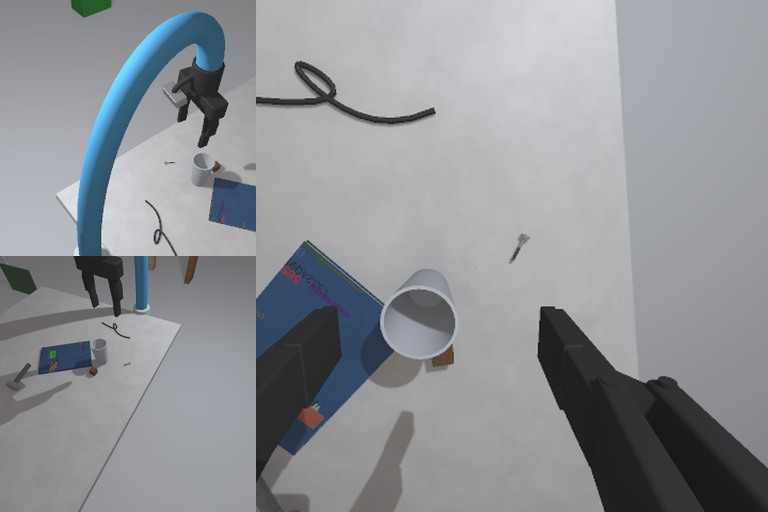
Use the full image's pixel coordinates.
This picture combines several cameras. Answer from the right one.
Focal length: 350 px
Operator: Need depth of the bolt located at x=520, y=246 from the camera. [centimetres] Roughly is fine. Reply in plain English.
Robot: Measured from the camera, the bolt located at x=520, y=246 is 38 cm away.
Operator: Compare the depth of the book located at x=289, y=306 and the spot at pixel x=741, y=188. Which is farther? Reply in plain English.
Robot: Comparing the book located at x=289, y=306 with the spot at pixel x=741, y=188, the object at greater depth is the spot at pixel x=741, y=188.
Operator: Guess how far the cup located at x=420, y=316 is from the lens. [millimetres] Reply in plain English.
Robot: The cup located at x=420, y=316 sits 357 mm from the camera.
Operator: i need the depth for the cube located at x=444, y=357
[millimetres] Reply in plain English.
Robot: Seen from the camera, the cube located at x=444, y=357 lies at a depth of 375 mm.
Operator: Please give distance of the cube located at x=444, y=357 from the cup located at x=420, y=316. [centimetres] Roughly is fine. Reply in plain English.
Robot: A straight line from the cube located at x=444, y=357 to the cup located at x=420, y=316 would be 6 cm long.
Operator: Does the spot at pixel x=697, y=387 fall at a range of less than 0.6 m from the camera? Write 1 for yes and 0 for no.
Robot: 0
